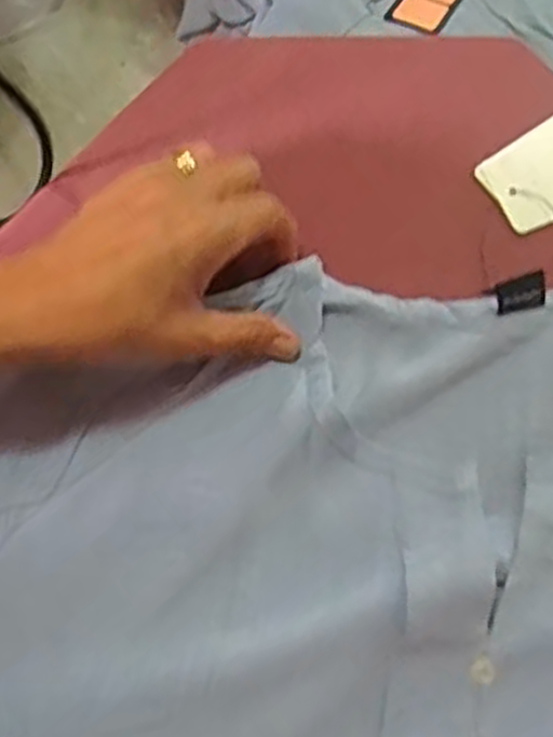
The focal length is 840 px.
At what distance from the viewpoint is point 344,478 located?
1.254 feet

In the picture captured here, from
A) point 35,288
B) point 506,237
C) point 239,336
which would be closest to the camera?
point 35,288

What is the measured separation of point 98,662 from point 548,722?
191 mm

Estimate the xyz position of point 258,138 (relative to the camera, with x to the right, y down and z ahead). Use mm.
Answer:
(-10, -124, 448)

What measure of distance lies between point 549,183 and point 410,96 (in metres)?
0.09

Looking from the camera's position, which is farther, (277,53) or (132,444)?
(277,53)

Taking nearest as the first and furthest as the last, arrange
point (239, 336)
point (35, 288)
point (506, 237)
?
point (35, 288)
point (239, 336)
point (506, 237)

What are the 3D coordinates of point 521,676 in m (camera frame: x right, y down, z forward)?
(0.104, 0.131, 0.355)

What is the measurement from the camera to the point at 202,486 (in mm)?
383

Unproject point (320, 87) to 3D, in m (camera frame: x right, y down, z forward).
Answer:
(0.024, -0.153, 0.451)

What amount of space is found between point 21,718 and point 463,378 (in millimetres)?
242

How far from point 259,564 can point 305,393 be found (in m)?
0.08

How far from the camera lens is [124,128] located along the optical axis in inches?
17.63

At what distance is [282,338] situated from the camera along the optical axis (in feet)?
1.31

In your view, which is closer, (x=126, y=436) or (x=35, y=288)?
(x=35, y=288)

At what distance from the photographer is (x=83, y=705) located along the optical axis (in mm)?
355

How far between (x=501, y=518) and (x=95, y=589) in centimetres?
18.2

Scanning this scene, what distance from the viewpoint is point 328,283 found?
411 mm

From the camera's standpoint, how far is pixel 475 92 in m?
0.45

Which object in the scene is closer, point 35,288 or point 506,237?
point 35,288

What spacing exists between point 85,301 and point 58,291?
0.01 m

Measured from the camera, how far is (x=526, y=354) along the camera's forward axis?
397 millimetres

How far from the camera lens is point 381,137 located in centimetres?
44.4
